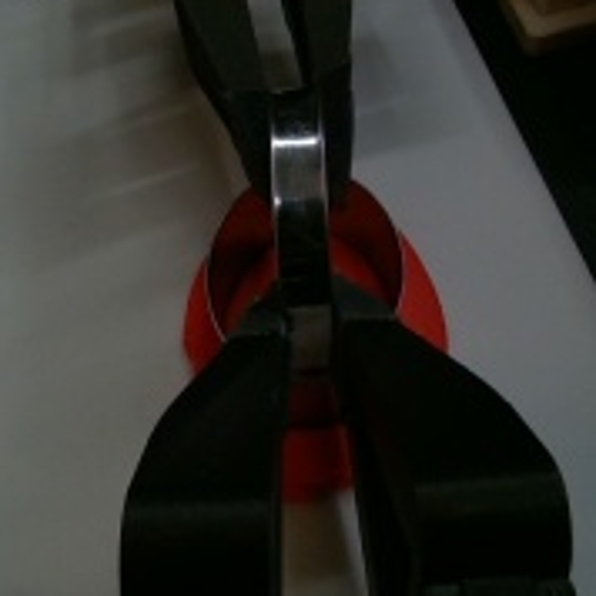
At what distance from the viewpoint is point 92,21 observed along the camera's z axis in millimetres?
235

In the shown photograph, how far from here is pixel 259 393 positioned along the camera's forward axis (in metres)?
0.10

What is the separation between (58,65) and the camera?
22.5 cm

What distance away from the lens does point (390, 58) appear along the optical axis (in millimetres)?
218

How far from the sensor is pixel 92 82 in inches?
8.69

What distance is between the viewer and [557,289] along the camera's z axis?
0.580 feet

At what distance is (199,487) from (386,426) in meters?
0.03

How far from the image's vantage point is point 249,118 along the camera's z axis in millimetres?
150

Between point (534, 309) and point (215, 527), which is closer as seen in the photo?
point (215, 527)

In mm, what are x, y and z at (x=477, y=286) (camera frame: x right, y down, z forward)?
(60, -3, 177)

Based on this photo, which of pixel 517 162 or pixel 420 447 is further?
pixel 517 162

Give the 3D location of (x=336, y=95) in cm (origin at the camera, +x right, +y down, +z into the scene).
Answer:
(1.1, -4.4, 15.2)

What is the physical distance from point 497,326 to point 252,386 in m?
0.10

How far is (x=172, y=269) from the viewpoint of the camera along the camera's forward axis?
186 mm

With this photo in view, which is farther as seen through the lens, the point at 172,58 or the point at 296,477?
the point at 172,58

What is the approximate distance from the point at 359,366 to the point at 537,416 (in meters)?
0.08

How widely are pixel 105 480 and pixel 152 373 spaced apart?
29 millimetres

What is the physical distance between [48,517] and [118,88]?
0.13 m

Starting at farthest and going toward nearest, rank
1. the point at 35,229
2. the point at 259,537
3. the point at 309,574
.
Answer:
the point at 35,229 > the point at 309,574 > the point at 259,537

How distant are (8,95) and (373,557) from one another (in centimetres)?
20.8

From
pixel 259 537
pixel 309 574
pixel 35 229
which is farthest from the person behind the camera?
pixel 35 229

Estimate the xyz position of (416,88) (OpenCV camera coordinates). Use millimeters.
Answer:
(48, -64, 212)

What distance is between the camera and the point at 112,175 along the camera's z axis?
20.2cm
